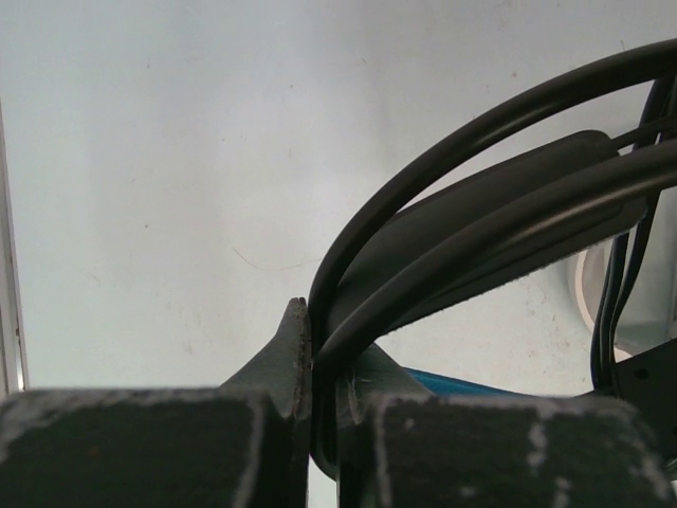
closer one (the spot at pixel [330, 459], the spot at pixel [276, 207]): the spot at pixel [330, 459]
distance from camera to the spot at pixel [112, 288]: 45.2 centimetres
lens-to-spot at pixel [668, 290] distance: 41.7 centimetres
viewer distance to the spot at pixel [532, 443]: 3.2 centimetres
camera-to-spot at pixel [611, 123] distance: 42.7 centimetres
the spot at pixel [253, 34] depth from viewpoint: 45.5 centimetres
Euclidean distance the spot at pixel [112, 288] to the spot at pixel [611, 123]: 50.9 centimetres
